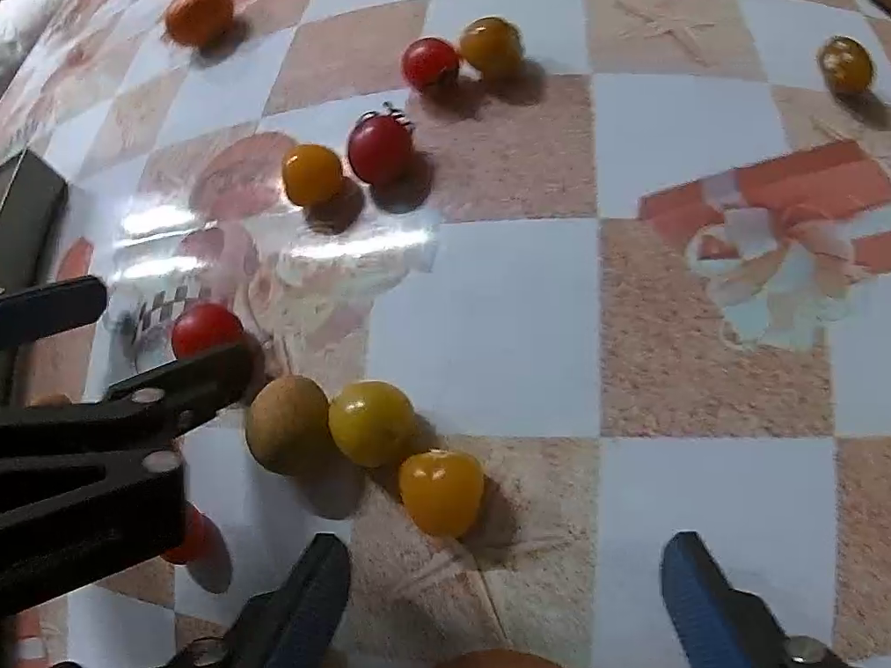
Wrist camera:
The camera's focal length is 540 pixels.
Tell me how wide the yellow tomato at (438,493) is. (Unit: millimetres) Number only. 21
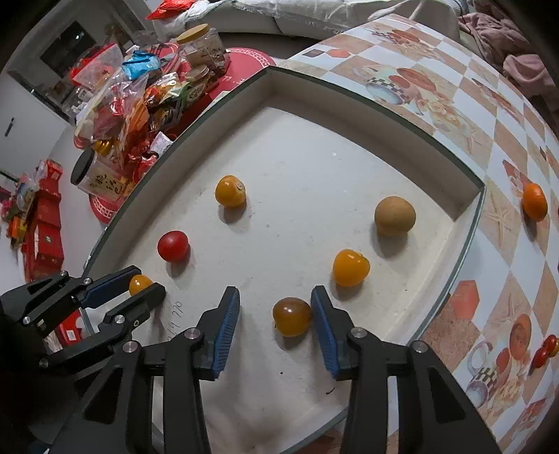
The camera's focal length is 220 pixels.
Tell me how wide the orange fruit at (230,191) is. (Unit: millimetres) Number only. 22
